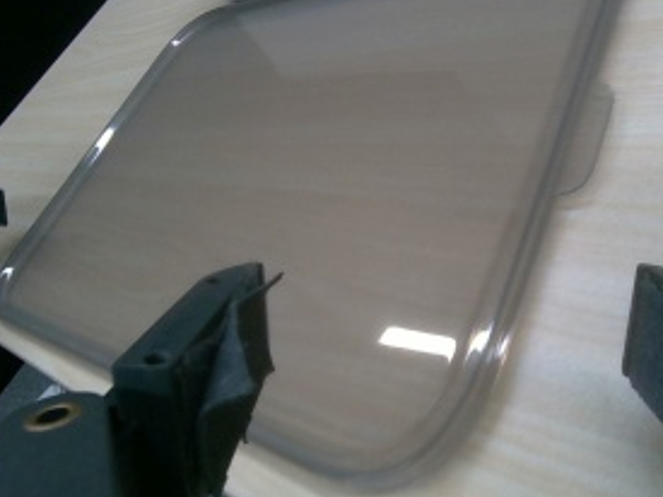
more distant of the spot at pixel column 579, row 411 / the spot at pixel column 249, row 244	spot at pixel column 249, row 244
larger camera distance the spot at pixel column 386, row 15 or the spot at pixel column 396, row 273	spot at pixel column 386, row 15
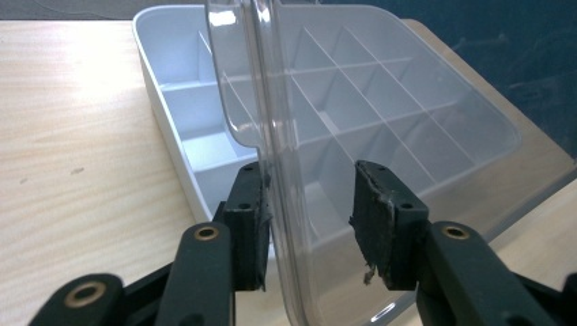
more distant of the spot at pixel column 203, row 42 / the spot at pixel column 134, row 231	spot at pixel column 203, row 42
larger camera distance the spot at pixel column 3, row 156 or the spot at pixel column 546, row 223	spot at pixel column 546, row 223
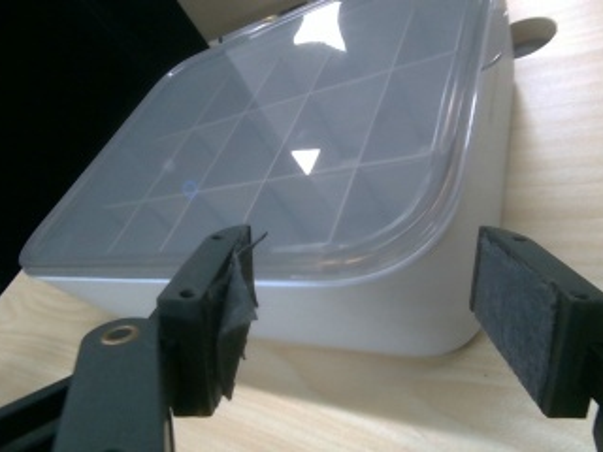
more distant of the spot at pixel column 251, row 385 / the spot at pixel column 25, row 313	spot at pixel column 25, row 313
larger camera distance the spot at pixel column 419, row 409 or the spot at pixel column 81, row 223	spot at pixel column 81, row 223
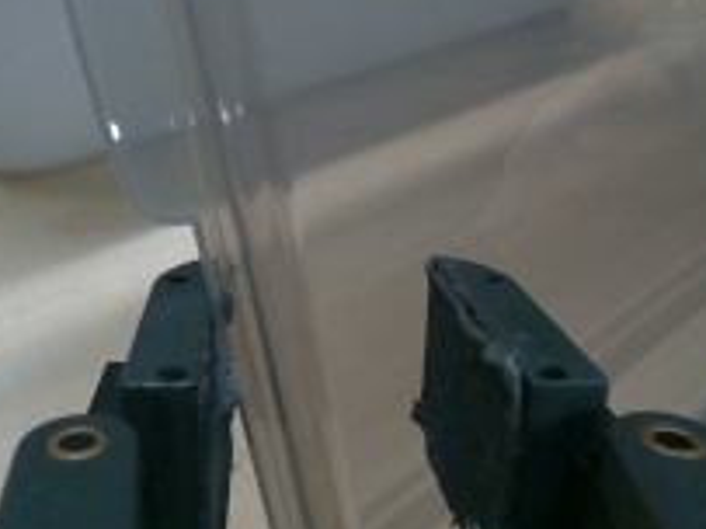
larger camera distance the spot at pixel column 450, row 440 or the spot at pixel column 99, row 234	spot at pixel column 99, row 234
